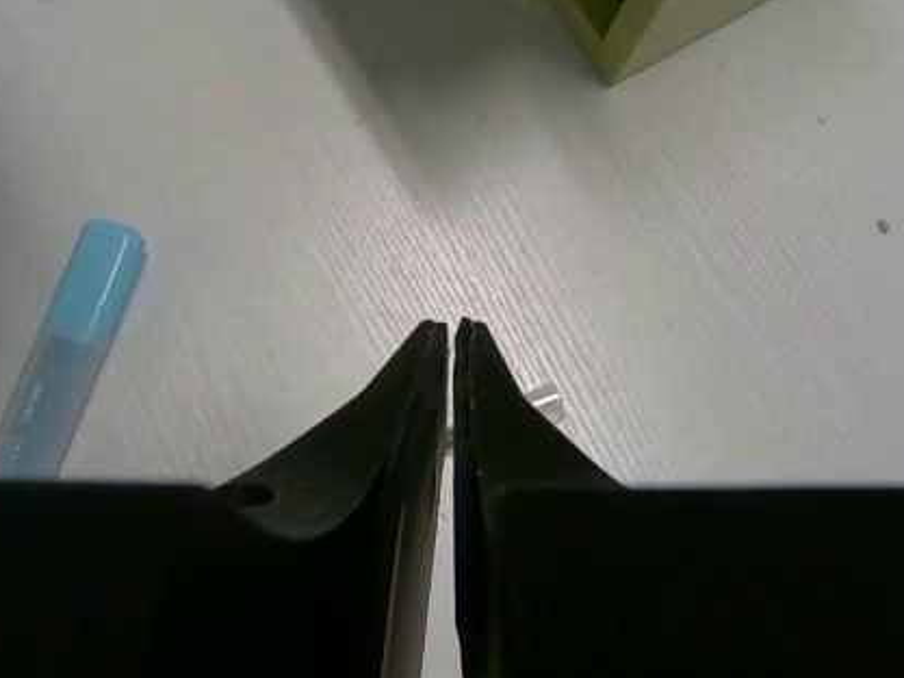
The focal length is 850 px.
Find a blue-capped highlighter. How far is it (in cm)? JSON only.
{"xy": [59, 354], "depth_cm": 30.3}
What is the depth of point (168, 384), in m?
0.315
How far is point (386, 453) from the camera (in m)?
0.089
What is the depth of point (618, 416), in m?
0.338
